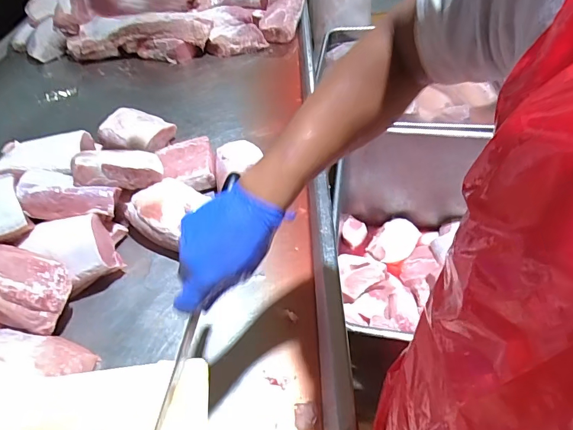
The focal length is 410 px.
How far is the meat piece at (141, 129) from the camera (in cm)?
100.0
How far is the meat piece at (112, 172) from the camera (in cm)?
78.2
